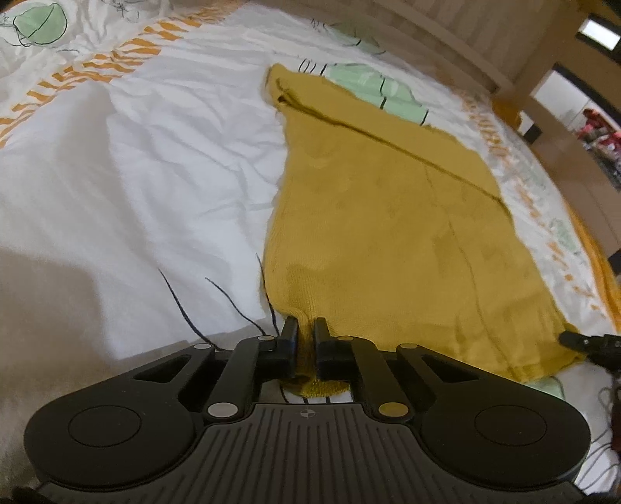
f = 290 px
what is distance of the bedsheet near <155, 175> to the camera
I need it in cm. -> 17.0
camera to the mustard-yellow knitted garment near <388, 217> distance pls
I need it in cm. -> 25.4
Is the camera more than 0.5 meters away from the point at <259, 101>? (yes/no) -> no
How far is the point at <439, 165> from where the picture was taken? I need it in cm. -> 37.5
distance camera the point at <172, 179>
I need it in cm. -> 17.3
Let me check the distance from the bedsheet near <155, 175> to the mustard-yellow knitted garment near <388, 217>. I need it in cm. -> 19.6
